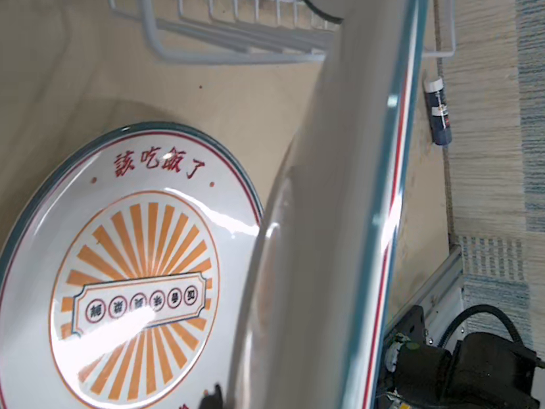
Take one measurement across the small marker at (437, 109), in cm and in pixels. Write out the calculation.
Actual size ~ 9.6 cm
Opposite edges: (433, 80), (443, 146)
Apparent size = sqrt((443 - 433)**2 + (146 - 80)**2) = 67 px
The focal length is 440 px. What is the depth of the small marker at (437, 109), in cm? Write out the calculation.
Distance from the camera = focal length * actual size / apparent size = 440 * 9.6 / 67 = 63.0 cm
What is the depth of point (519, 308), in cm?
73.2
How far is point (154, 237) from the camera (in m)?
0.278
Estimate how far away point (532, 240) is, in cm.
70.1
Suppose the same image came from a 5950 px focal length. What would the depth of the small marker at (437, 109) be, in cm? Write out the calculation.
Distance from the camera = focal length * actual size / apparent size = 5950 * 9.6 / 67 = 852.5 cm
